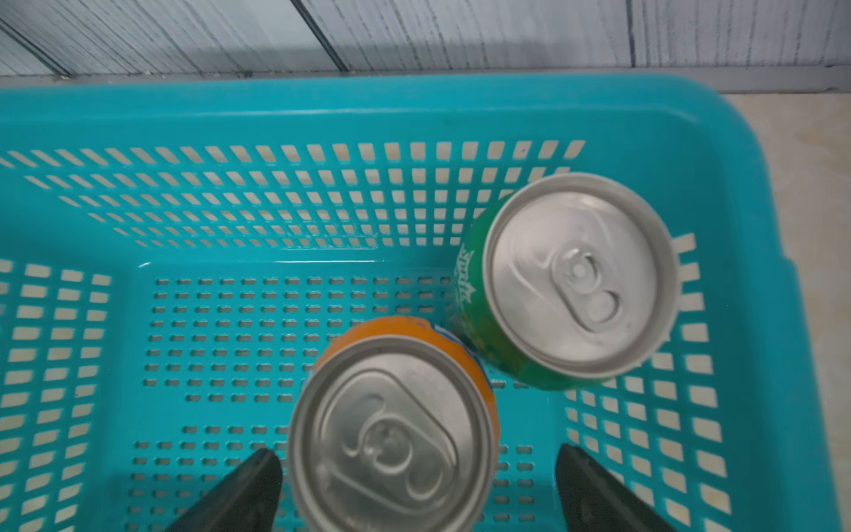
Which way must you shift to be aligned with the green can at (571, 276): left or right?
Right
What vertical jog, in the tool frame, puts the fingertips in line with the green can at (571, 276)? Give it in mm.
Up: 52 millimetres
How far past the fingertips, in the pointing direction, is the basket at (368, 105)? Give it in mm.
~66 millimetres
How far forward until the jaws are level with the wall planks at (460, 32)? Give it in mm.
~186 millimetres
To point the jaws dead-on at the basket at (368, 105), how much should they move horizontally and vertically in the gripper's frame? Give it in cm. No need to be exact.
Left: 2 centimetres, up: 9 centimetres
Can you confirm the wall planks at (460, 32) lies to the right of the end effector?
Yes
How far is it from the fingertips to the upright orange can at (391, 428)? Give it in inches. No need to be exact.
~1 inch
